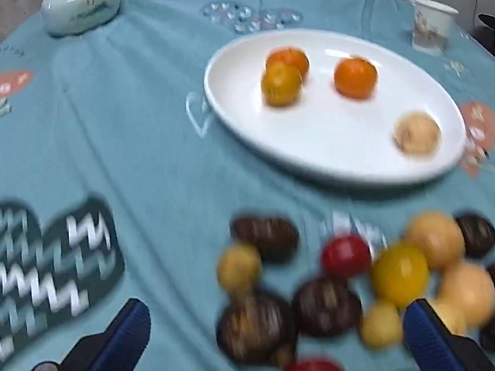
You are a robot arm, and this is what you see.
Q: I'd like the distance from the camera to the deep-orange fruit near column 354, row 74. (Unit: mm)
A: 322 millimeters.
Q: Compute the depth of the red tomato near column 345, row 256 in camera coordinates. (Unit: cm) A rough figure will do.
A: 20 centimeters.
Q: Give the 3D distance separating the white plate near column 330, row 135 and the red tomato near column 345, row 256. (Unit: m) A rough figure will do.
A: 0.14 meters.
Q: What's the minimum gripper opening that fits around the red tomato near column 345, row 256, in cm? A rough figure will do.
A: 3 centimeters.
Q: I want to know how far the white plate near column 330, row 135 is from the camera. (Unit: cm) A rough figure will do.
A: 30 centimeters.
